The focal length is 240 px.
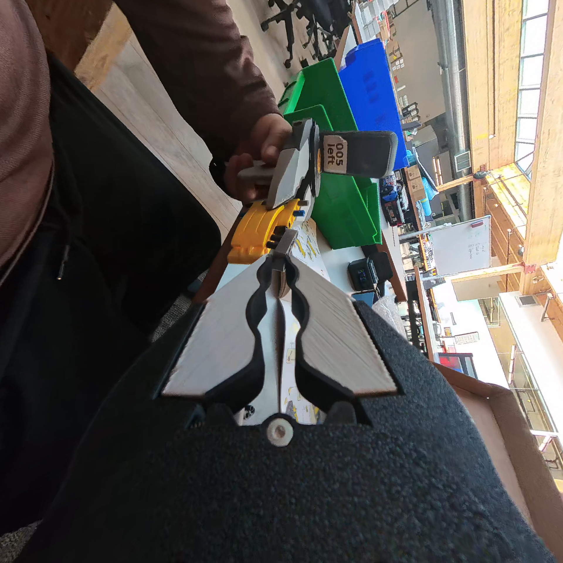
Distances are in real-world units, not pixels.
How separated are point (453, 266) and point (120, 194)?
3997 mm

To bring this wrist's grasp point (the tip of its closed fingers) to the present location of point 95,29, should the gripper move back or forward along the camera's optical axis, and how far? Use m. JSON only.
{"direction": "forward", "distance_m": 0.369}

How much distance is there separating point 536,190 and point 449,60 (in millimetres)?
3247

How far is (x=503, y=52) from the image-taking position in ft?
15.340

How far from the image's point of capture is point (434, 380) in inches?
2.65

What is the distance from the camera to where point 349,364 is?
0.234 feet

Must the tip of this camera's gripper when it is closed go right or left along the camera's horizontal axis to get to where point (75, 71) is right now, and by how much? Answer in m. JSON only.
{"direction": "left", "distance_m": 0.517}

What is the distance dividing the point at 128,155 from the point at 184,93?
11.1cm

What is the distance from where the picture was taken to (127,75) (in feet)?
3.120

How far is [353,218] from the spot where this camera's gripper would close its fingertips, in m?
0.338

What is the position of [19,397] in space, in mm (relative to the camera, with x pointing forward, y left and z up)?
(166, 183, -81)

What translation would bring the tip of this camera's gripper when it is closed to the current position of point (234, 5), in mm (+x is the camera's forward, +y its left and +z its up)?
(1657, 362, 2103)

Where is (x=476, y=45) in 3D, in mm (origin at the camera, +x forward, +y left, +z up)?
(4707, -3889, 4695)

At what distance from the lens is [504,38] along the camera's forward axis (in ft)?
14.964

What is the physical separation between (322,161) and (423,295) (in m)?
2.267

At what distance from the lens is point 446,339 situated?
165.00 inches

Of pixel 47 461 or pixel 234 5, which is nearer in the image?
pixel 47 461

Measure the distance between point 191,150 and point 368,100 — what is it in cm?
90.9

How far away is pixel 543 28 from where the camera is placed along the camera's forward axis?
410.2 cm

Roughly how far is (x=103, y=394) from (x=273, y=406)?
6.60 inches

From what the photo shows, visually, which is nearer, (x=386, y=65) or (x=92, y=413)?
(x=92, y=413)

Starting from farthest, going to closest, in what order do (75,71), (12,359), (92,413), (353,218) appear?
(75,71) > (353,218) > (92,413) > (12,359)

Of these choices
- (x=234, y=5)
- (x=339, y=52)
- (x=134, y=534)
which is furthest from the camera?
(x=234, y=5)

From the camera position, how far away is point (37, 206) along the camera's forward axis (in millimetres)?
185

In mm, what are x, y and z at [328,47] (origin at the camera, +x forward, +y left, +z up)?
(3397, -681, 3359)

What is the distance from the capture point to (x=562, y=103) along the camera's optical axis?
12.558ft

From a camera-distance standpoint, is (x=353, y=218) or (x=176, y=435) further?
(x=353, y=218)
